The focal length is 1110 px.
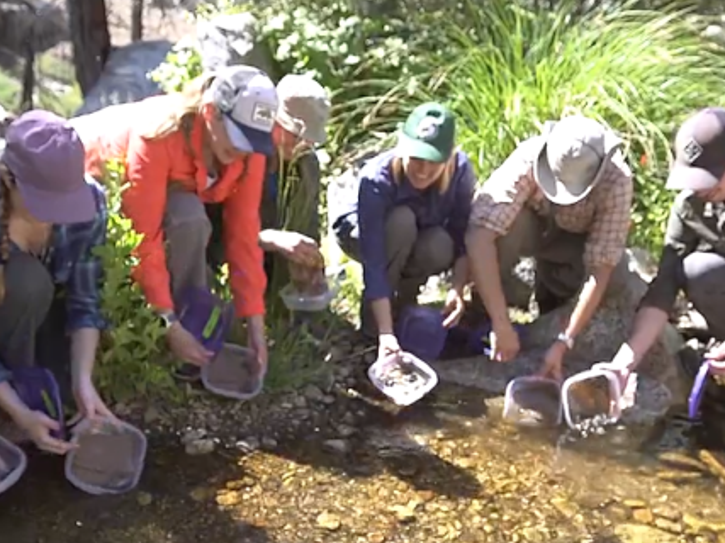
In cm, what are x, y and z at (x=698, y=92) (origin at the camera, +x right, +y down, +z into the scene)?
(152, -80, 506)

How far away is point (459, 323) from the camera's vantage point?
4.15 m

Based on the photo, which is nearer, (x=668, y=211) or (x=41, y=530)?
(x=41, y=530)

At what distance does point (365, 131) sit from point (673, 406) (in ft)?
7.69

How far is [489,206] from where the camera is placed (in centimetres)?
379

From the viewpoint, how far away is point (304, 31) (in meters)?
5.80

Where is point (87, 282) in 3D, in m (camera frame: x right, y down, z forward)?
(-0.78, 0.03, 3.14)

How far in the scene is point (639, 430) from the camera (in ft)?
12.2

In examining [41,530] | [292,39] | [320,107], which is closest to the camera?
[41,530]

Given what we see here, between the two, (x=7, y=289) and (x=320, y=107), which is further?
(x=320, y=107)

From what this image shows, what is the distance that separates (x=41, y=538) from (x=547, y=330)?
6.80 ft

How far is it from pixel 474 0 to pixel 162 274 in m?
3.15

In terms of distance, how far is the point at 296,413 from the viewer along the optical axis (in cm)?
367

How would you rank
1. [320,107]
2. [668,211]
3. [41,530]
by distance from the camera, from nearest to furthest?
[41,530] → [320,107] → [668,211]

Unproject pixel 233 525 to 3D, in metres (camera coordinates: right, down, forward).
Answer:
(-0.35, 0.70, 3.01)

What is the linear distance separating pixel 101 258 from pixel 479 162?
2.15 metres

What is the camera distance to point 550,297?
4264 millimetres

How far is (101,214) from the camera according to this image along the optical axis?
10.0 ft

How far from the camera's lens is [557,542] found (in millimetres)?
3036

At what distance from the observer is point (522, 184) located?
3.77 metres

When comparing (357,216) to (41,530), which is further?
(357,216)

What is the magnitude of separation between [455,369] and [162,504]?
4.50 ft

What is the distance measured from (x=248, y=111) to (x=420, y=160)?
73 centimetres
